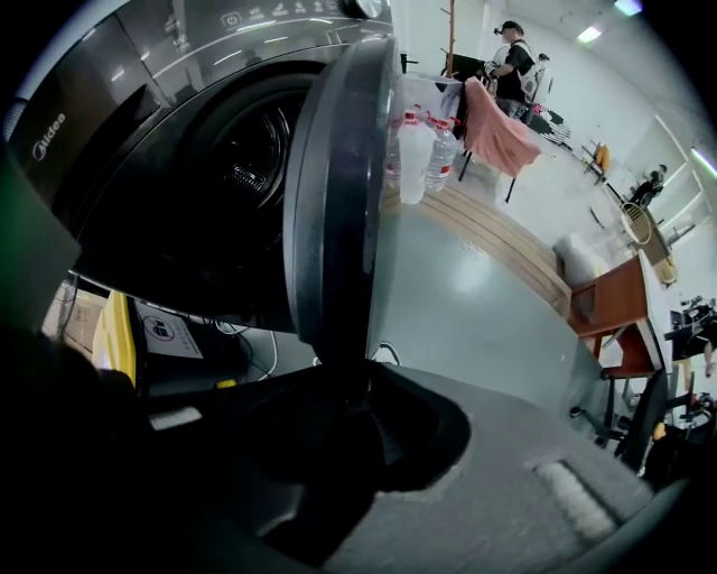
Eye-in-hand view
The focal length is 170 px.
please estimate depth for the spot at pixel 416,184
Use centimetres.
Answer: 84.1 centimeters
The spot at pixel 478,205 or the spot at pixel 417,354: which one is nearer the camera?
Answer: the spot at pixel 417,354
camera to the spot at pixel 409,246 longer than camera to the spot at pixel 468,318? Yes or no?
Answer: yes
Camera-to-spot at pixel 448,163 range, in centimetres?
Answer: 89.6 centimeters
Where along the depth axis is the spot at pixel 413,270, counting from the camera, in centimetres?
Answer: 71.5 centimeters
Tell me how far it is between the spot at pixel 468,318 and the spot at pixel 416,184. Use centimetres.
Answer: 74.5 centimeters
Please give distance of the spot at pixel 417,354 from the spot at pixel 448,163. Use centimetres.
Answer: 115.9 centimeters
